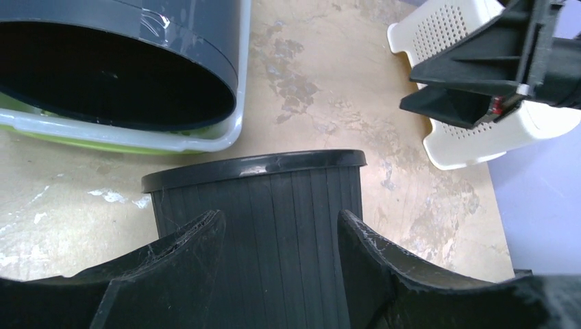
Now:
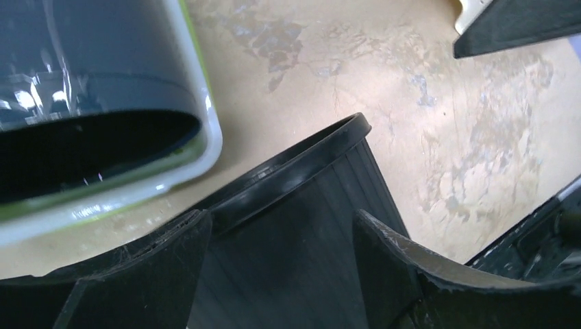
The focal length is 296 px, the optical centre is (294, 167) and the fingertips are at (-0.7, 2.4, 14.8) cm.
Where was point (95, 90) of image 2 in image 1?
[199, 48]
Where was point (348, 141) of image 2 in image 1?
[347, 159]
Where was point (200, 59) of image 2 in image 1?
[246, 71]
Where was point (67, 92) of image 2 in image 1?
[184, 39]
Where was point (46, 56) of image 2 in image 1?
[183, 12]
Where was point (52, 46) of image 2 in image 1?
[189, 9]
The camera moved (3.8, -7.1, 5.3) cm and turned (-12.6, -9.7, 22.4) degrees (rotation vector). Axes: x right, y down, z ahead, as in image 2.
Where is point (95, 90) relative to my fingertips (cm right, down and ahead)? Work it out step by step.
In image 1: (199, 48)
Lens distortion: small
With the camera's turn undone = (199, 48) rotated by (12.6, 9.7, -22.4) degrees = (192, 15)
Parallax in x = 192 - 95 = 97 px
Pixels from centre = 192 - 294 = -102 px
Depth = (focal length * move right - pixels from centre * move ahead) / parallax = (296 * 3.8 - (-102) * 5.3) / 97 = (1124.8 - (-540.6)) / 97 = 1665.4 / 97 = 17.2 cm
Right of the camera = (x - centre x) * depth / focal length = (95 - 294) * 17.2 / 296 = -11.6 cm
Down from the camera = (y - centre y) * depth / focal length = (90 - 167) * 17.2 / 296 = -4.5 cm
From the fingertips = (right, down, depth) - fingertips = (-11.6, -4.5, 17.2) - (-0.7, 2.4, 14.8) = (-10.9, -6.9, 2.4) cm
Between the fingers? no
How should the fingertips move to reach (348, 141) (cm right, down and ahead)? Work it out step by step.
In image 1: (347, 159)
Lens distortion: small
With the camera's turn undone = (347, 159) rotated by (12.6, 9.7, -22.4) degrees = (382, 60)
Parallax in y = 60 - 141 = -81 px
Pixels from centre = 60 - 167 = -107 px
Depth = (focal length * move down - pixels from centre * move ahead) / parallax = (296 * (-7.1) - (-107) * 5.3) / (-81) = (-2101.6 - (-567.1)) / (-81) = -1534.5 / (-81) = 18.9 cm
Right of the camera = (x - centre x) * depth / focal length = (348 - 294) * 18.9 / 296 = 3.4 cm
Down from the camera = (y - centre y) * depth / focal length = (141 - 167) * 18.9 / 296 = -1.7 cm
From the fingertips = (right, down, depth) - fingertips = (3.4, -1.7, 18.9) - (-0.7, 2.4, 14.8) = (4.1, -4.1, 4.1) cm
Between the fingers? no
